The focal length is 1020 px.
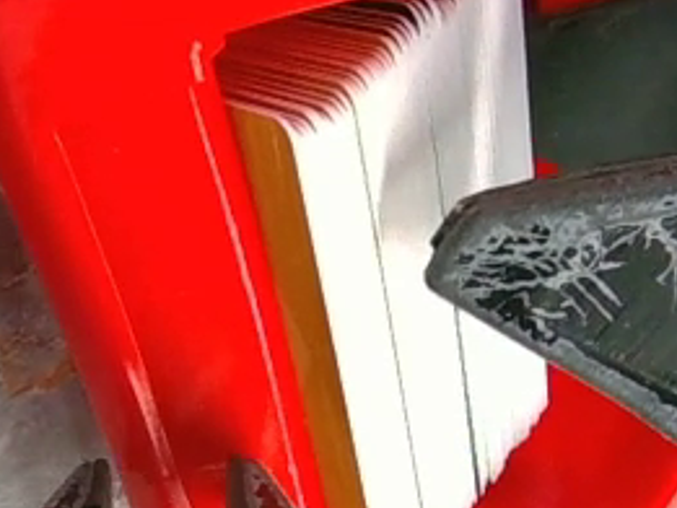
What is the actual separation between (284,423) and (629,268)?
48mm

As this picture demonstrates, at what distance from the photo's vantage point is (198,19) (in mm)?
110

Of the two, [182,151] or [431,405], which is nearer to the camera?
[182,151]

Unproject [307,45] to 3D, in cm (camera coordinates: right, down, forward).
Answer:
(-0.4, -2.6, 13.1)

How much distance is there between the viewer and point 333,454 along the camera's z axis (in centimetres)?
14.3

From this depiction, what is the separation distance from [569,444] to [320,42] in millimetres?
96

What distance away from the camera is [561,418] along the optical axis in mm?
195

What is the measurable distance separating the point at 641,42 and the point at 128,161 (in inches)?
4.10

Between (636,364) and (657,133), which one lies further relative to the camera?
(657,133)

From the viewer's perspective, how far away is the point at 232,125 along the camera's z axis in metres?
0.120

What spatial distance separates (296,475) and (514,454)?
59 mm

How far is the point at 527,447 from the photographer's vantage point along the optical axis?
19.0 centimetres

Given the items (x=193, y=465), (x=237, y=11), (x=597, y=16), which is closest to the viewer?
(x=237, y=11)

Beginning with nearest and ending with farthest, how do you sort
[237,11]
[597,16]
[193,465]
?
[237,11] < [193,465] < [597,16]

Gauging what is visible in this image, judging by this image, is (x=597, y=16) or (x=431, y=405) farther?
(x=597, y=16)

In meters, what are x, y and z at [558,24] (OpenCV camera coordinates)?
(0.036, -0.038, 0.185)

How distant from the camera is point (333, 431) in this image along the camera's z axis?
0.459 feet

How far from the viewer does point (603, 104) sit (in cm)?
19.1

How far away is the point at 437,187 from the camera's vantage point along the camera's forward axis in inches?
5.67

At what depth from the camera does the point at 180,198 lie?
4.72 inches

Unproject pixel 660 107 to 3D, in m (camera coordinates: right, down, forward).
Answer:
(0.055, -0.025, 0.190)
